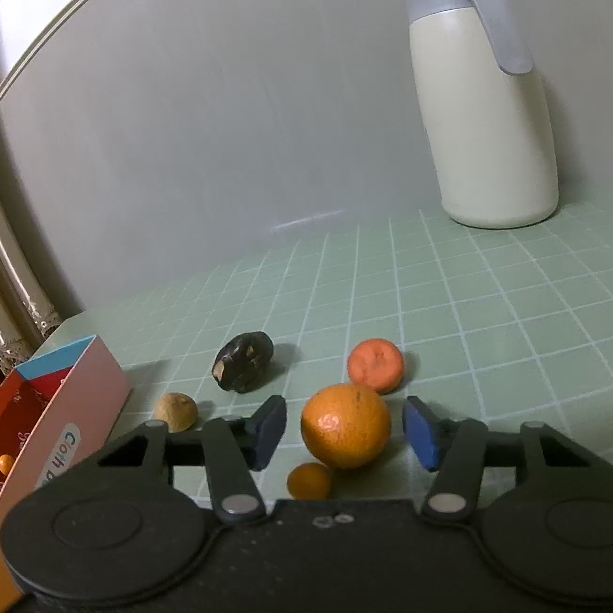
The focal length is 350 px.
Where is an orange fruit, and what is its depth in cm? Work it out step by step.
Position in the image: (344, 420)
Edge pixels: (301, 426), (390, 426)
Span in the image = 390 - 301 = 89 px
Real span ≈ 3.7 cm
Distance = focal length × real span / span in the image = 350 × 3.7 / 89 = 14.6 cm
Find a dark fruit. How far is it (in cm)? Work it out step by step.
Position in the image: (242, 362)
Edge pixels: (219, 351), (267, 369)
Span in the image = √((267 - 219)² + (369 - 351)²) = 51 px
Real span ≈ 3.3 cm
Distance = focal length × real span / span in the image = 350 × 3.3 / 51 = 22.6 cm
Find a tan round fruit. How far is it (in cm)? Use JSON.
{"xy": [177, 409], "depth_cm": 19.5}
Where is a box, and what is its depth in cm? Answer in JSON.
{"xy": [53, 411], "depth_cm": 16.8}
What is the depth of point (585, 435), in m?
0.124
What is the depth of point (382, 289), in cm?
27.9
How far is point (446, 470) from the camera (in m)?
0.068
